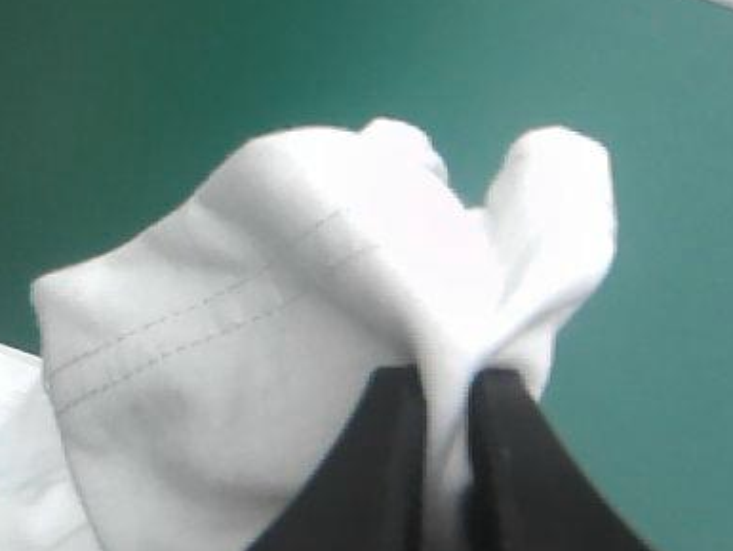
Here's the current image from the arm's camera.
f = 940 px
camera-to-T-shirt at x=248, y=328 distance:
13.8 cm
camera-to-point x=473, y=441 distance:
10.5 cm
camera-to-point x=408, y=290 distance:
11.8 cm
